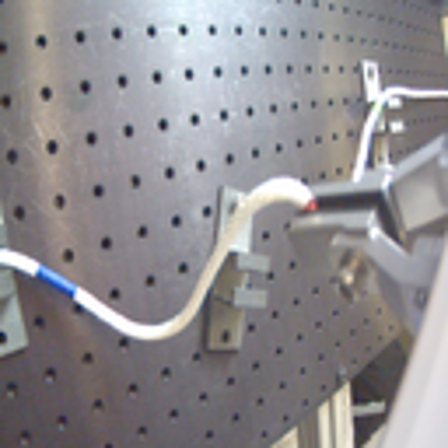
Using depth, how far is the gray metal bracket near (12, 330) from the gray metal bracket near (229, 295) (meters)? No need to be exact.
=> About 0.14 metres.
